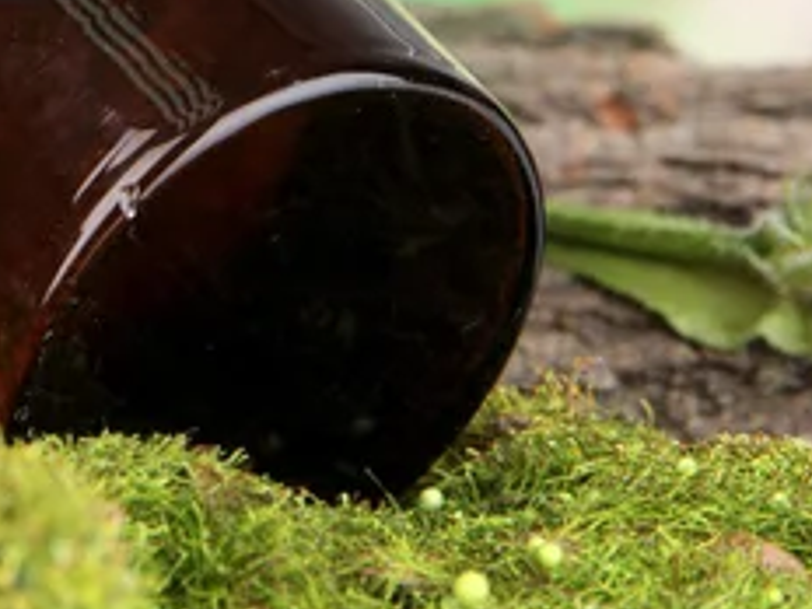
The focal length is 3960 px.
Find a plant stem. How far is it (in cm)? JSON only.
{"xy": [649, 236], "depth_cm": 34.4}
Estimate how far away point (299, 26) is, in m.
0.281
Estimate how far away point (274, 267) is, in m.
0.283
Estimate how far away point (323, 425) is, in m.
0.292
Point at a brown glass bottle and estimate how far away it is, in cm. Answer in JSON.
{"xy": [75, 96], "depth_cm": 27.9}
